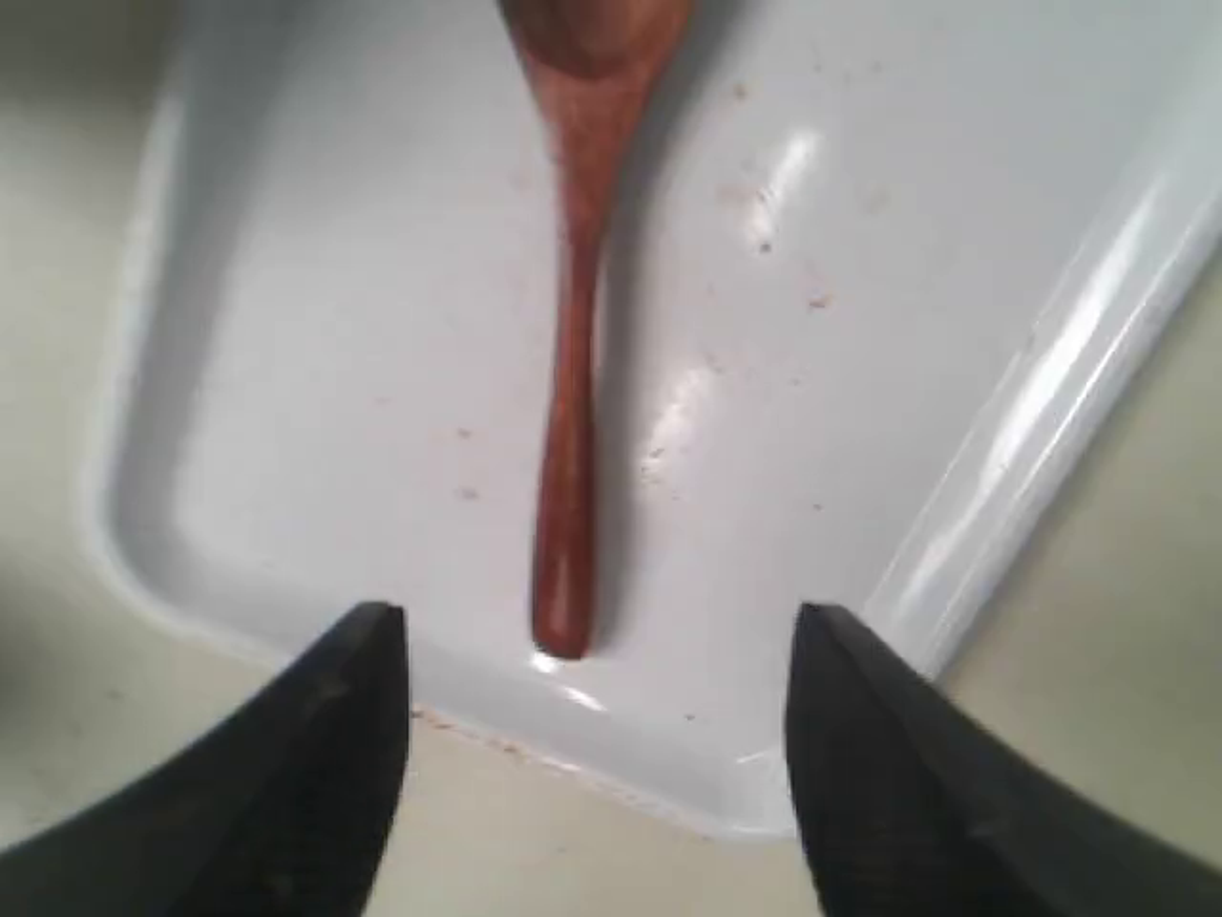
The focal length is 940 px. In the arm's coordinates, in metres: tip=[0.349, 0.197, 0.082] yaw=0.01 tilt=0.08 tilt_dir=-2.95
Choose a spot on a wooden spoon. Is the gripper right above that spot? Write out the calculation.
Wooden spoon: pixel (596, 56)
Going straight down, the gripper lands at: (635, 409)
Gap right in the image: about -0.009 m
Gap up in the image: about 0.073 m
Image right, in the arm's axes = (cos(yaw), sin(yaw)) = (cos(0.01), sin(0.01)) = (1.000, 0.010)
Image up, in the arm's axes = (-sin(yaw), cos(yaw)) = (-0.010, 1.000)
Move = gap right * image right + gap up * image up = -0.009 * (1.000, 0.010) + 0.073 * (-0.010, 1.000) = (-0.010, 0.073) m
New position = tip + move = (0.349, 0.197) + (-0.010, 0.073) = (0.339, 0.270) m
Length of the move = sqrt((-0.010)^2 + 0.073^2) = 0.074 m
Lined up (within 0.02 m)? 0.074 >= 0.02, so no
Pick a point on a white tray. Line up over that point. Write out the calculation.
White tray: pixel (913, 228)
Going straight down, the gripper lands at: (635, 409)
Gap right in the image: about 0.054 m
Gap up in the image: about 0.042 m
Image right, in the arm's axes = (cos(yaw), sin(yaw)) = (cos(0.01), sin(0.01)) = (1.000, 0.010)
Image up, in the arm's axes = (-sin(yaw), cos(yaw)) = (-0.010, 1.000)
Move = gap right * image right + gap up * image up = 0.054 * (1.000, 0.010) + 0.042 * (-0.010, 1.000) = (0.054, 0.043) m
New position = tip + move = (0.349, 0.197) + (0.054, 0.043) = (0.403, 0.240) m
Length of the move = sqrt(0.054^2 + 0.043^2) = 0.069 m
Already lined up (within 0.02 m)? 0.069 >= 0.02, so no
